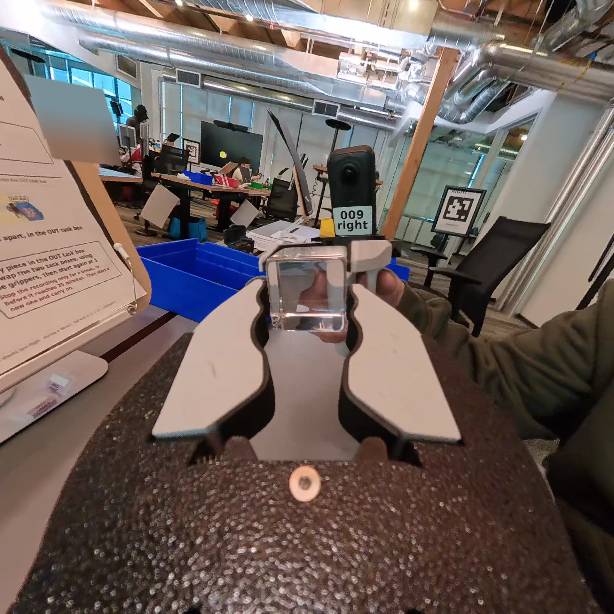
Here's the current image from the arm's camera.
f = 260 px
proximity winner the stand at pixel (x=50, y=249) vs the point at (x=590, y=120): the stand at pixel (x=50, y=249)
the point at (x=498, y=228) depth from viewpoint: 149 cm
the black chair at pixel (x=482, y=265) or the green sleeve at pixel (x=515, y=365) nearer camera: the green sleeve
